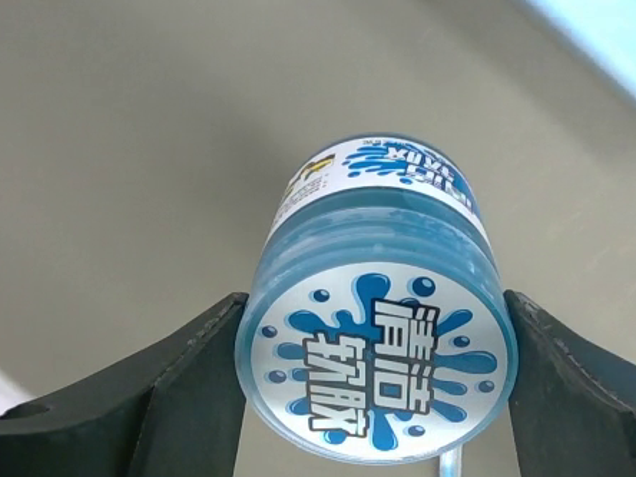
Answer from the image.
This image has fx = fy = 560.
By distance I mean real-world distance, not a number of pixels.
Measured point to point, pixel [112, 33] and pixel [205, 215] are 12.3 centimetres apart.
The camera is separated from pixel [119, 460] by 7.6 centimetres.
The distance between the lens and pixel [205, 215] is 37.0 centimetres.
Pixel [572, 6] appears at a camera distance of 28.2 centimetres.
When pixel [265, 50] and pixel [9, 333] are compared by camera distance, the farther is pixel [9, 333].
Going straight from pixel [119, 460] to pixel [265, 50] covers 29.1 centimetres.
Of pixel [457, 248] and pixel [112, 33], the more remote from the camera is pixel [112, 33].
